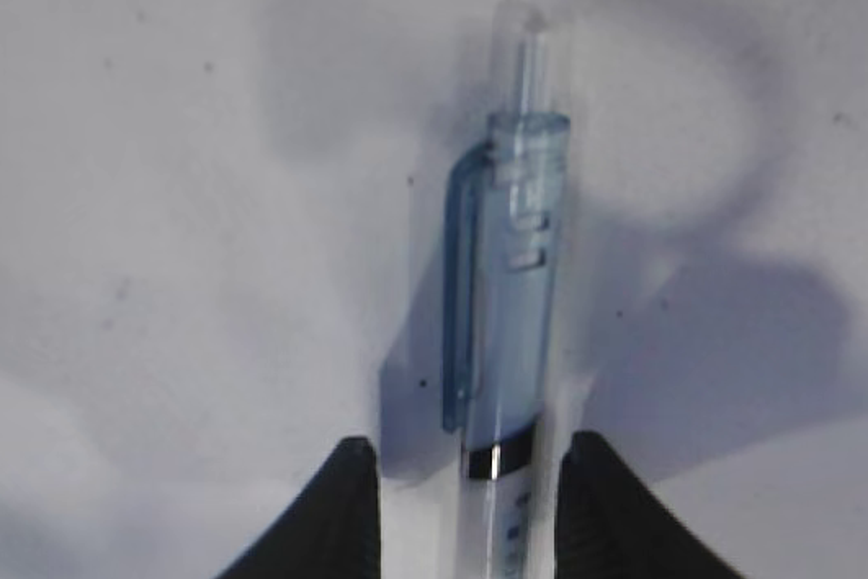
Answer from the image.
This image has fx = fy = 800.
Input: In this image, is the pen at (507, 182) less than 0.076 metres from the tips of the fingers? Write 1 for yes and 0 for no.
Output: 1
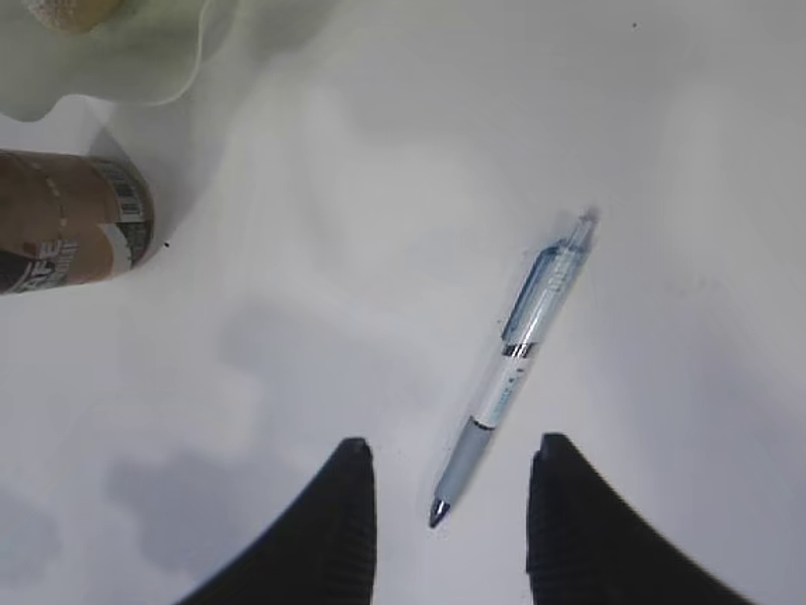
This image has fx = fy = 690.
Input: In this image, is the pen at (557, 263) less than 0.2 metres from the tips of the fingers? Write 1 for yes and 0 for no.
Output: 1
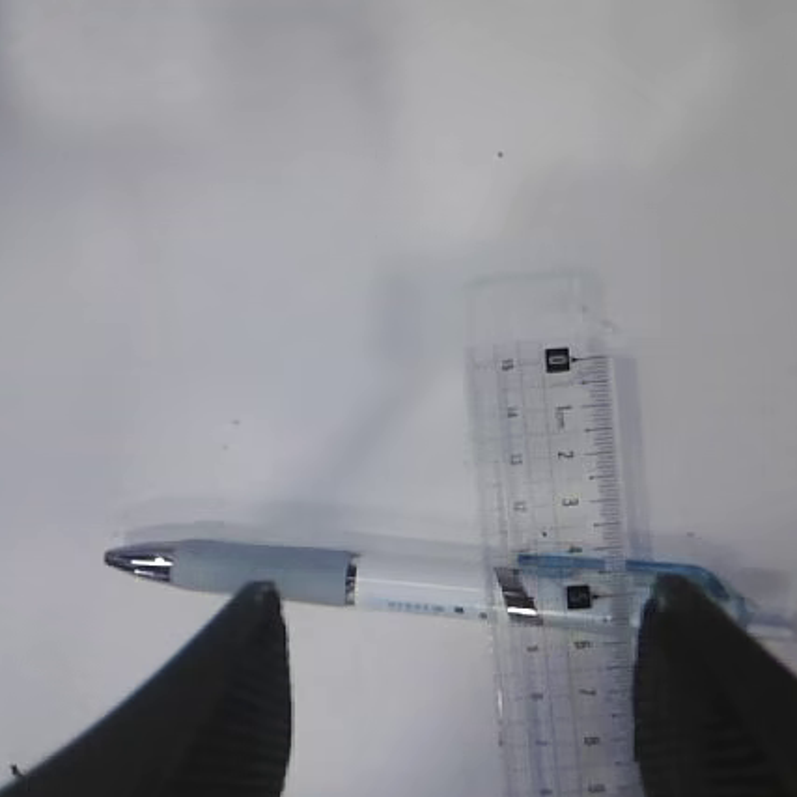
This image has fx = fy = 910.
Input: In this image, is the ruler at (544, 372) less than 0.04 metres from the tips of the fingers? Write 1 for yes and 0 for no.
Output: 0
